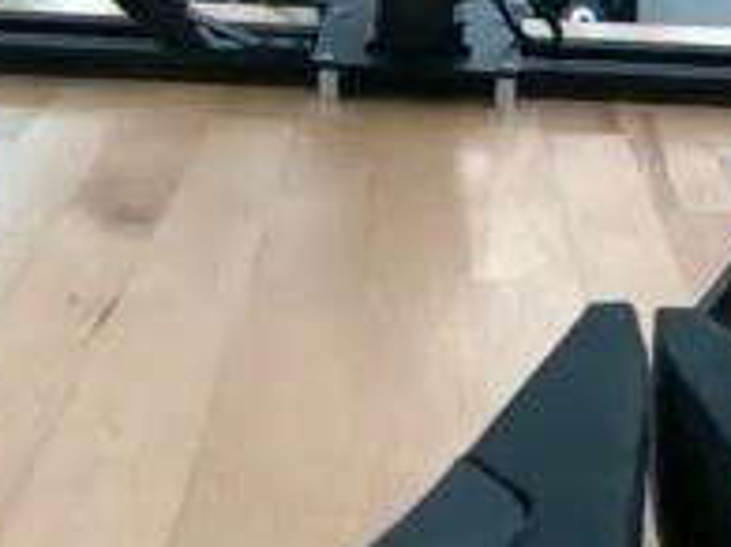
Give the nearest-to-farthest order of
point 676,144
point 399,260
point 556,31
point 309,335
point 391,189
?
point 309,335, point 399,260, point 391,189, point 676,144, point 556,31

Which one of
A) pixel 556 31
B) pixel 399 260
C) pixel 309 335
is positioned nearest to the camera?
pixel 309 335

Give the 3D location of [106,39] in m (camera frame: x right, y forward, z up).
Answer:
(-0.156, 0.765, 0.145)

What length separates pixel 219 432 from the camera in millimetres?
430

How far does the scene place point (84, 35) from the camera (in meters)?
0.77

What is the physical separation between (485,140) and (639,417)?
24.05 inches

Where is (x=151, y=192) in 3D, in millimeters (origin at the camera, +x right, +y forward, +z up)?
(-101, 609, 40)

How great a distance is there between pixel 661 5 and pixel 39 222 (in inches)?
105.75

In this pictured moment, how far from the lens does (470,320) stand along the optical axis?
0.50 meters

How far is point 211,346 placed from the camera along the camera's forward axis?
1.577ft

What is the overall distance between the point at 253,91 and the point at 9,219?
21.0 cm

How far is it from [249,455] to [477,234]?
0.651 ft

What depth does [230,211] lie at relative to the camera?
59.2 centimetres

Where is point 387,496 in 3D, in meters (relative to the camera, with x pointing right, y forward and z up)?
(0.008, 0.397, -0.070)

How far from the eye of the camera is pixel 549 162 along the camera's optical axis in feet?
2.15

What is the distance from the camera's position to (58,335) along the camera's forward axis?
1.592 feet

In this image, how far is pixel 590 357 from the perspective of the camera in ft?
0.30

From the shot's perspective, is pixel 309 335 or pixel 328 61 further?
pixel 328 61

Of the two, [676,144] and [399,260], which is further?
[676,144]

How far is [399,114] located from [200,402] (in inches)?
12.52

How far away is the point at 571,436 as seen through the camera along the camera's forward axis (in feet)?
0.26

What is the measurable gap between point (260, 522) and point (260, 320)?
4.96 inches
